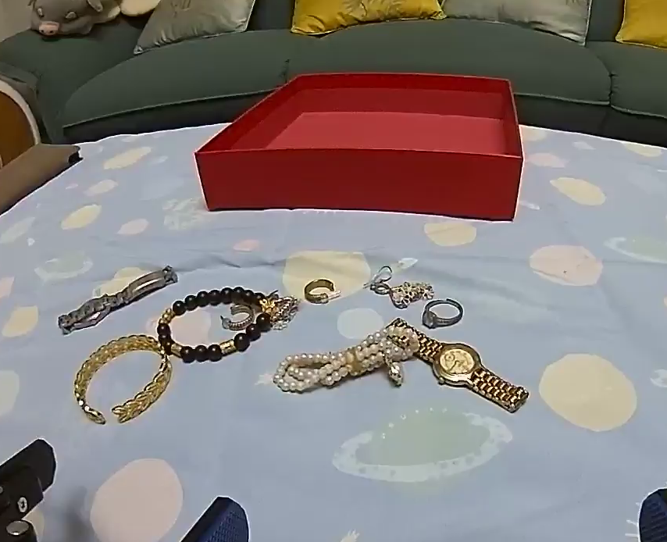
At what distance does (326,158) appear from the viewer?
0.329 meters

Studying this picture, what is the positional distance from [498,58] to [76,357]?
957 mm

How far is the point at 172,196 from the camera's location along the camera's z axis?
0.419 meters

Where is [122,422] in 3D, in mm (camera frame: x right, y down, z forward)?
(-109, 69, 216)

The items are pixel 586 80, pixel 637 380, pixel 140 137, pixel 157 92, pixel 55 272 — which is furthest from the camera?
pixel 157 92

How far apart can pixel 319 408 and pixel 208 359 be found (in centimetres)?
7.2

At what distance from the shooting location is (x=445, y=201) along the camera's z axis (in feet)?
1.064

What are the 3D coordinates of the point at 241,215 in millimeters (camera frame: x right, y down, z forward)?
(-71, -44, 366)

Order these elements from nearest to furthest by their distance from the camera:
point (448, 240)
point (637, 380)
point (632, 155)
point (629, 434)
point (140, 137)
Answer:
point (629, 434)
point (637, 380)
point (448, 240)
point (632, 155)
point (140, 137)

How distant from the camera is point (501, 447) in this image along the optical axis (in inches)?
7.01

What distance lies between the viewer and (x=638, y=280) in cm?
25.5

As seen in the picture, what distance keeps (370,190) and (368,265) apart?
70mm

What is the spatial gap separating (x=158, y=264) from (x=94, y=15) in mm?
1332

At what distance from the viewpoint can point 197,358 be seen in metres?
0.244

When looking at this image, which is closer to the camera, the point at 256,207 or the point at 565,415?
the point at 565,415

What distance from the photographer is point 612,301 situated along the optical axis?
242mm

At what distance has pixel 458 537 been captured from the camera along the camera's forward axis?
0.150 metres

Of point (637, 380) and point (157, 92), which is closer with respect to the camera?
point (637, 380)

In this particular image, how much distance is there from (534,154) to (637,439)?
314mm

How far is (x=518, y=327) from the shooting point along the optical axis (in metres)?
0.234

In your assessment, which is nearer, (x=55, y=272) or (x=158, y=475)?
(x=158, y=475)

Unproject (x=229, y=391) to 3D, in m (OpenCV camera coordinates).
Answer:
(-0.052, 0.056, 0.224)

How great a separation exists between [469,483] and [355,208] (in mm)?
224
